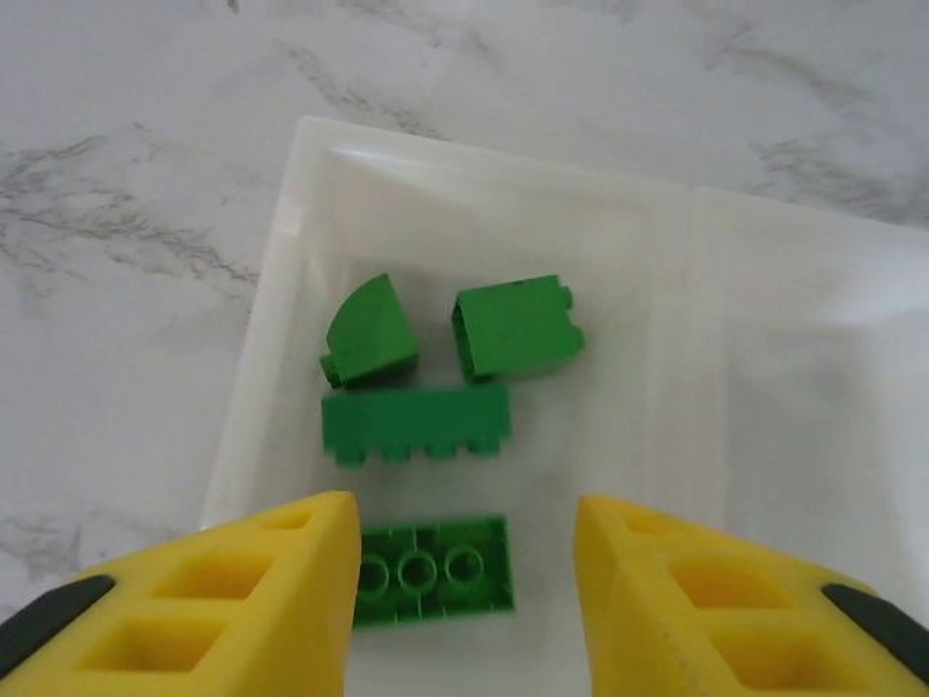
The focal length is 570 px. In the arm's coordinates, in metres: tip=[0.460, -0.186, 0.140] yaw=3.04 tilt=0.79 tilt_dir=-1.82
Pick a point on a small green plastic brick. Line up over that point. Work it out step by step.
Small green plastic brick: at (443, 569)
Where the gripper would land: (421, 510)
Error right in the image ≈ 0.006 m
Error up in the image ≈ -0.019 m
Image right, in the arm's axes = (cos(yaw), sin(yaw)) = (cos(3.04), sin(3.04)) = (-0.995, 0.101)
Image up, in the arm's axes = (-sin(yaw), cos(yaw)) = (-0.101, -0.995)
Move = error right × image right + error up × image up = 0.006 × (-0.995, 0.101) + (-0.019) × (-0.101, -0.995) = (-0.004, 0.020) m
Goal = tip + move = (0.460, -0.186) + (-0.004, 0.020) = (0.456, -0.166) m
Length of the move = √((-0.004)² + 0.020²) = 0.02040 m
Already lined up (within 0.02 m)? 0.02040 ≥ 0.02, so no
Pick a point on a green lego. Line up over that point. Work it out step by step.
Green lego: at (369, 337)
Where the gripper would land: (421, 510)
Error right in the image ≈ -0.022 m
Error up in the image ≈ 0.057 m
Image right, in the arm's axes = (cos(yaw), sin(yaw)) = (cos(3.04), sin(3.04)) = (-0.995, 0.101)
Image up, in the arm's axes = (-sin(yaw), cos(yaw)) = (-0.101, -0.995)
Move = error right × image right + error up × image up = -0.022 × (-0.995, 0.101) + 0.057 × (-0.101, -0.995) = (0.016, -0.059) m
Goal = tip + move = (0.460, -0.186) + (0.016, -0.059) = (0.476, -0.245) m
Length of the move = √(0.016² + (-0.059)²) = 0.061 m
Already lined up (within 0.02 m)? 0.061 ≥ 0.02, so no
